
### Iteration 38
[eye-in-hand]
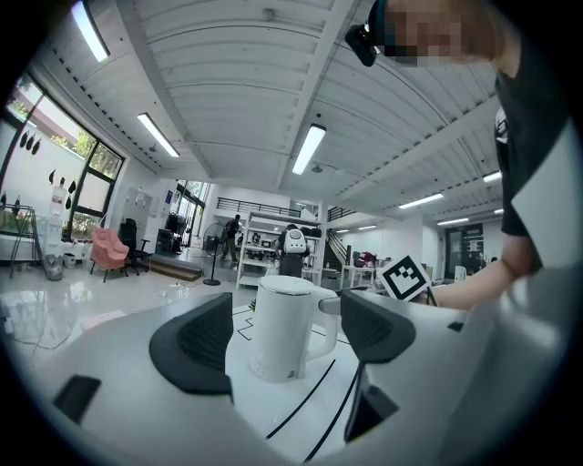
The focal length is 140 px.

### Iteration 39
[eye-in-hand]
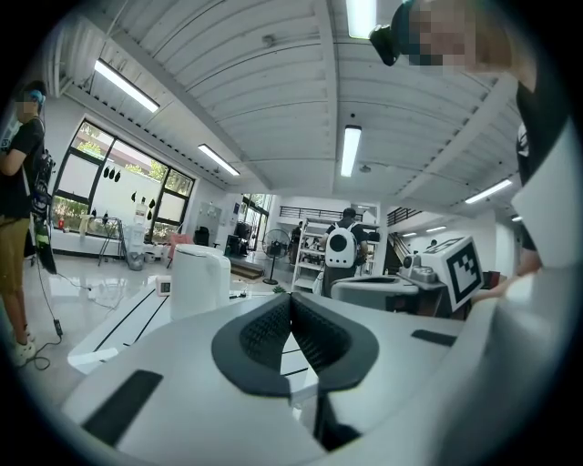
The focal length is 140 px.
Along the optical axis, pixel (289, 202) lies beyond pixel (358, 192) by 1.4 meters.
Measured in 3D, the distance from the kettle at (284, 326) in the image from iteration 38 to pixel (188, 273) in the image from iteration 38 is 3.5 meters.
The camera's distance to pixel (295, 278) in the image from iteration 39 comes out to 3.4 meters.
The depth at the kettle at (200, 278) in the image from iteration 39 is 0.3 meters.
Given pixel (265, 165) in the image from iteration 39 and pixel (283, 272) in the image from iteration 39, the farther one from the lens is pixel (283, 272) in the image from iteration 39.
